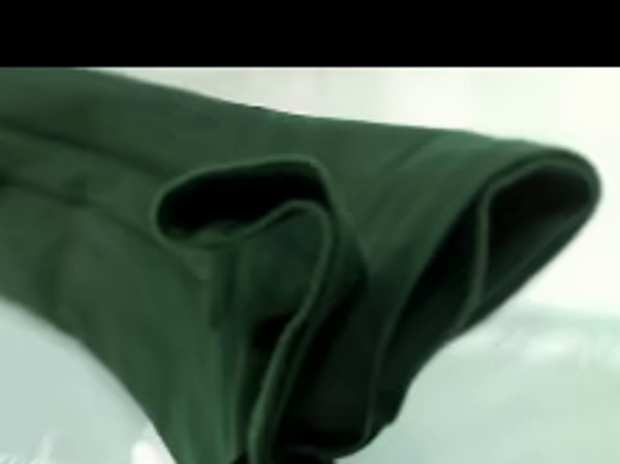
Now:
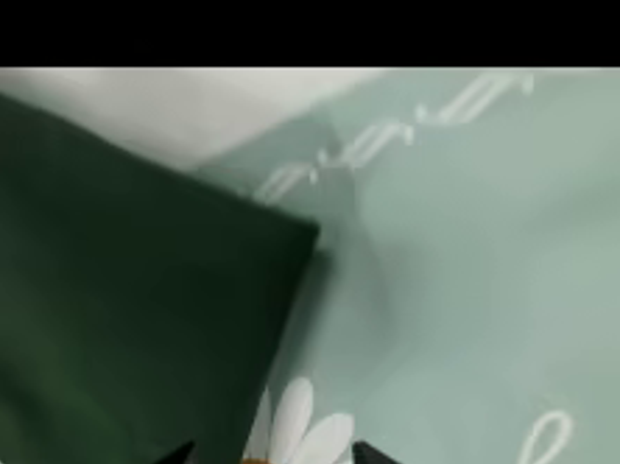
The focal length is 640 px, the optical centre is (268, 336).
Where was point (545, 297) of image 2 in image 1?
[384, 441]
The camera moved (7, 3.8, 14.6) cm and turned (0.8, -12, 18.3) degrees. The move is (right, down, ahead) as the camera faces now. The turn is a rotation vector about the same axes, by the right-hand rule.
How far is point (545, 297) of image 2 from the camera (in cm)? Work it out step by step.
Same point in image 1: (384, 441)
Lens distortion: small
Corrected for the turn = (384, 441) rotated by (-0.8, 12, -18.3) degrees = (560, 391)
Shift in y = 391 - 297 = 94 px
Pixels from centre = 391 - 336 = 55 px
Depth = (focal length × move down - pixels from centre × move ahead) / shift = (640 × 3.8 - 55 × 14.6) / 94 = (2432 - 803) / 94 = 1629 / 94 = 17.3 cm
